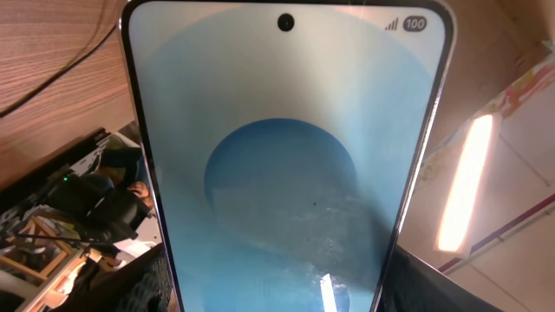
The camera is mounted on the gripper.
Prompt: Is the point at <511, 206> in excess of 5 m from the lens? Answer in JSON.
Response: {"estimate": false}

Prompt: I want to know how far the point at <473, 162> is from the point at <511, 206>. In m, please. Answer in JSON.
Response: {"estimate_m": 0.47}

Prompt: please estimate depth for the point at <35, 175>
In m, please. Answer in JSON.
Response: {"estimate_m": 0.42}

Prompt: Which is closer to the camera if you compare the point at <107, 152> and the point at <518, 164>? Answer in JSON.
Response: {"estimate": "point at <107, 152>"}

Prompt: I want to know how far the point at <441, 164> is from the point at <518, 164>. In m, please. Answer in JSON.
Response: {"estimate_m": 0.59}

